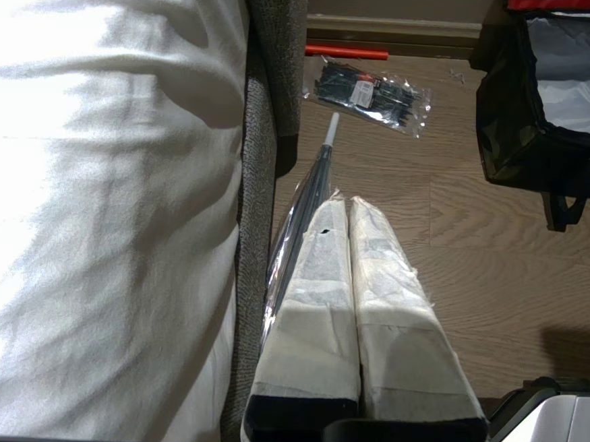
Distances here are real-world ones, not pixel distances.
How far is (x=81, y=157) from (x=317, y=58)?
72.7cm

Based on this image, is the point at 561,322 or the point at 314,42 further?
the point at 314,42

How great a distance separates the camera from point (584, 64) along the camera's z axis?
745 mm

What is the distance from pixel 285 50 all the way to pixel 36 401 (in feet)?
1.32

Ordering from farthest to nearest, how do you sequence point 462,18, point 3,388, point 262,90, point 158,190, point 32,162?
point 462,18 > point 262,90 > point 158,190 > point 32,162 > point 3,388

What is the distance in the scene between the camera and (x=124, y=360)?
0.624ft

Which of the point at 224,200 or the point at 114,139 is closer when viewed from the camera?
the point at 114,139

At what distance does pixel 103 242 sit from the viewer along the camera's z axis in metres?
0.18

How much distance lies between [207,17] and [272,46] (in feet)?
0.59

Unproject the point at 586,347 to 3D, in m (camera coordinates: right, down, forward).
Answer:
(0.454, 0.198, 0.667)

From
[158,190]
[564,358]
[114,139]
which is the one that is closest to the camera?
[114,139]

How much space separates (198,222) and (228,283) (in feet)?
0.26

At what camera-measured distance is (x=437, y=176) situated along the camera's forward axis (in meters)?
0.76

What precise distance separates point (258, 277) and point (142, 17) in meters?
0.31

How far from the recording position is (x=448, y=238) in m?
0.73

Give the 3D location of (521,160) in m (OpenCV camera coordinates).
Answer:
(0.348, -0.094, 0.671)

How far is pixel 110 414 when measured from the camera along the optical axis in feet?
0.59

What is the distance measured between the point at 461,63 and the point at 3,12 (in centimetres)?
80.0

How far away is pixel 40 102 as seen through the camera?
6.87 inches

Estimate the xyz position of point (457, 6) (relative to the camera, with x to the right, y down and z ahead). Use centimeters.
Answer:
(26.9, -35.6, 73.2)

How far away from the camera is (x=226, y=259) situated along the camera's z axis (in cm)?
33.8

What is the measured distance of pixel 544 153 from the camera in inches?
25.09

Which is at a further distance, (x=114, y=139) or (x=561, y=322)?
(x=561, y=322)
